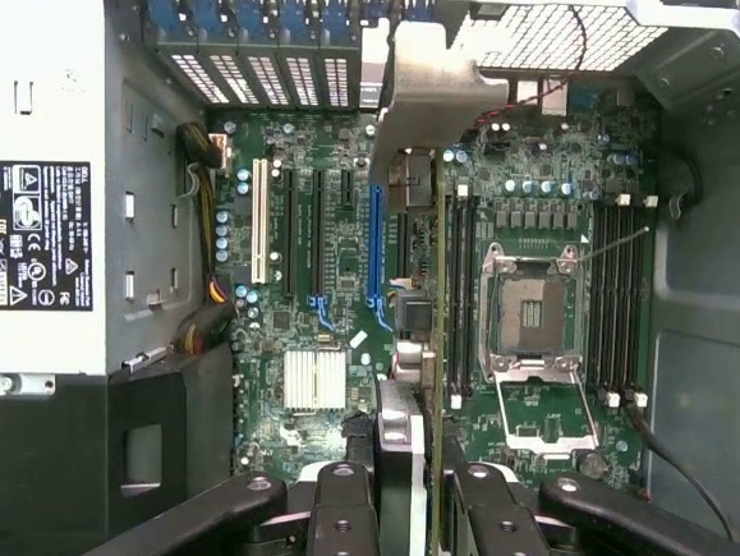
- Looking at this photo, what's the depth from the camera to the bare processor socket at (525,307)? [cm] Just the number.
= 36.7
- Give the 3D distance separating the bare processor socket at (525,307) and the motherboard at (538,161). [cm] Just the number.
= 10.6
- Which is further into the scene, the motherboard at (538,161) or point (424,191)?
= motherboard at (538,161)
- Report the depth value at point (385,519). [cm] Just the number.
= 12.2
